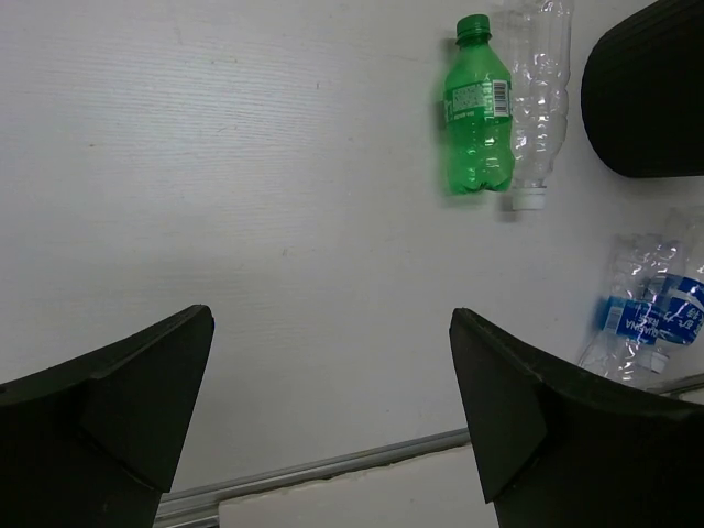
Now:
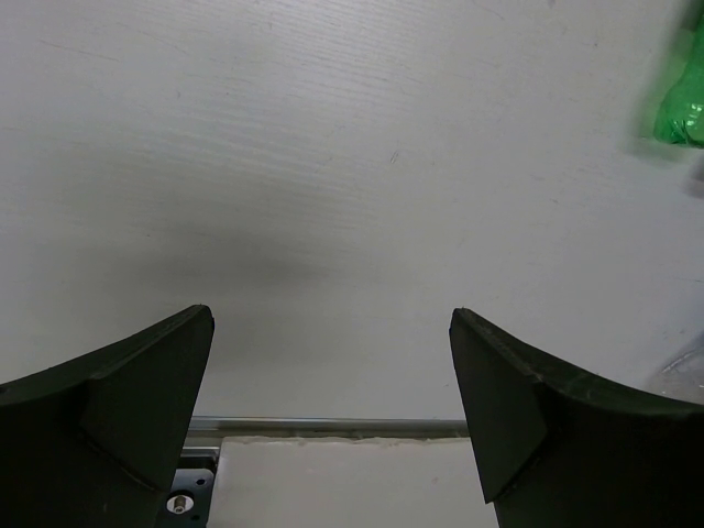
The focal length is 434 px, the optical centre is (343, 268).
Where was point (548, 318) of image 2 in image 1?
[444, 335]
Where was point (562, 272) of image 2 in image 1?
[438, 298]
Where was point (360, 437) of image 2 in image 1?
[332, 476]
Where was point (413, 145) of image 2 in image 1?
[294, 242]
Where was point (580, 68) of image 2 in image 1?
[386, 168]
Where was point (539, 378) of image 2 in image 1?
on the gripper
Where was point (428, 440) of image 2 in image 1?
[391, 464]
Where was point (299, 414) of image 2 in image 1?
[276, 466]
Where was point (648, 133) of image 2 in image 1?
[449, 192]
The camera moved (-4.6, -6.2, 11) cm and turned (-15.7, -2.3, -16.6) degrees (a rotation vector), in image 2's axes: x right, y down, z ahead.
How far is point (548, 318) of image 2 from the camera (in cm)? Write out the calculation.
Same point in image 1: (444, 335)
Lens distortion: small
With the camera's turn undone = (444, 335) rotated by (15.7, 2.3, 16.6) degrees = (455, 246)
Shift in x = 455 - 548 = -93 px
Pixels from centre = 455 - 343 = 112 px
Depth = (focal length * move right - pixels from centre * move ahead) / shift = (434 * (-4.6) - 112 * 11) / (-93) = (-1996.4 - 1232) / (-93) = -3228.4 / (-93) = 34.7 cm
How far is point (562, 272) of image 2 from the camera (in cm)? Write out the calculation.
Same point in image 1: (438, 298)
Lens distortion: small
With the camera's turn undone = (438, 298) rotated by (15.7, 2.3, 16.6) degrees = (462, 209)
Shift in x = 462 - 562 = -100 px
Pixels from centre = 462 - 343 = 119 px
Depth = (focal length * move right - pixels from centre * move ahead) / shift = (434 * (-4.6) - 119 * 11) / (-100) = (-1996.4 - 1309) / (-100) = -3305.4 / (-100) = 33.1 cm
